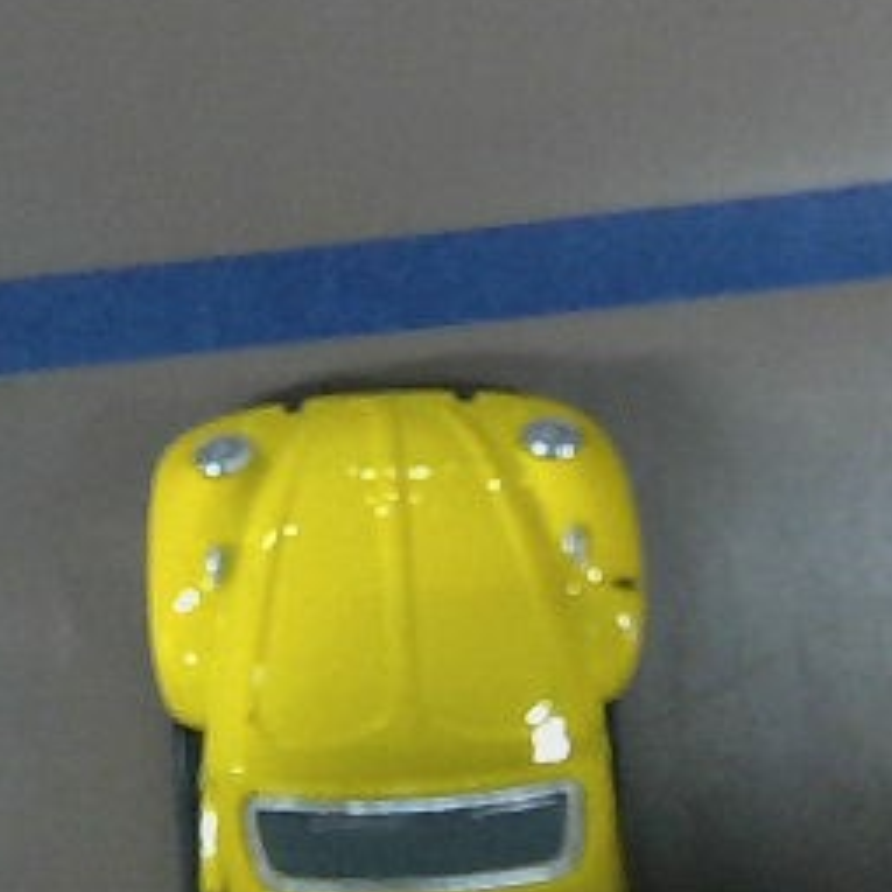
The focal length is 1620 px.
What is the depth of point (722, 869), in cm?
18.1
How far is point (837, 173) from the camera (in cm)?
17.5
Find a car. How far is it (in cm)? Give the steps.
Location: (404, 739)
Edges: (198, 832), (621, 823)
Size in pixels = √((621 − 198)² + (832 − 823)²) = 423 px
Actual size ≈ 3.8 cm
Distance from the camera = focal length × actual size ÷ size in pixels = 1620 × 3.8 ÷ 423 = 14.6 cm
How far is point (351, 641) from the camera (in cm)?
14.5
